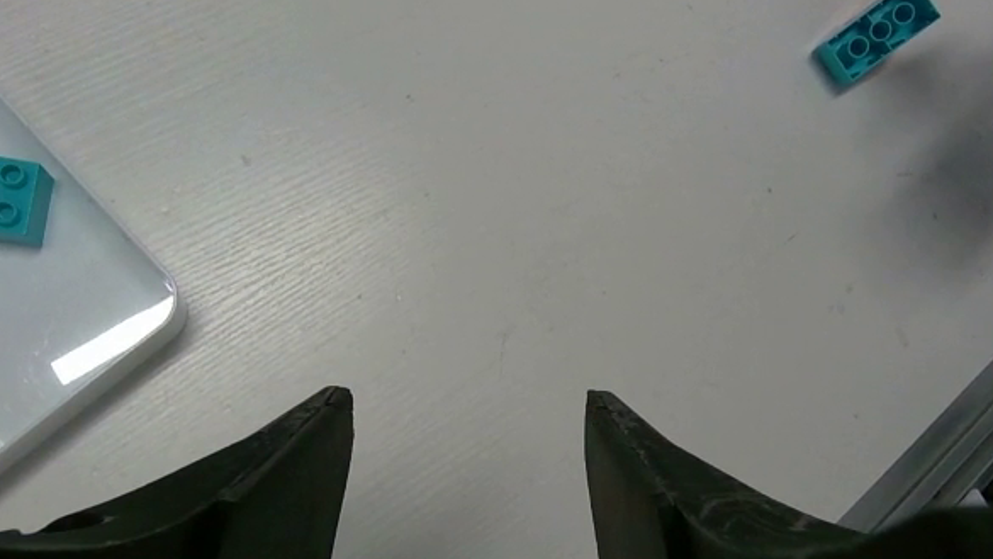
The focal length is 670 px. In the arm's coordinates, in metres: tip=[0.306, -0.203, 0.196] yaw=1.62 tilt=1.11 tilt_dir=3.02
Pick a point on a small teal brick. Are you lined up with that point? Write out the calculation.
Small teal brick: pixel (5, 192)
Spot straight below the gripper: (356, 435)
Offset right in the picture ≈ -0.150 m
Offset up in the picture ≈ 0.096 m
Picture right, in the arm's axes = (cos(yaw), sin(yaw)) = (cos(1.62), sin(1.62)) = (-0.049, 0.999)
Picture up, in the arm's axes = (-sin(yaw), cos(yaw)) = (-0.999, -0.049)
Move = offset right × picture right + offset up × picture up = -0.150 × (-0.049, 0.999) + 0.096 × (-0.999, -0.049) = (-0.089, -0.155) m
Target = tip + move = (0.306, -0.203) + (-0.089, -0.155) = (0.217, -0.358) m
Length of the move = √((-0.089)² + (-0.155)²) = 0.179 m
Lined up (within 0.02 m)? 0.179 ≥ 0.02, so no
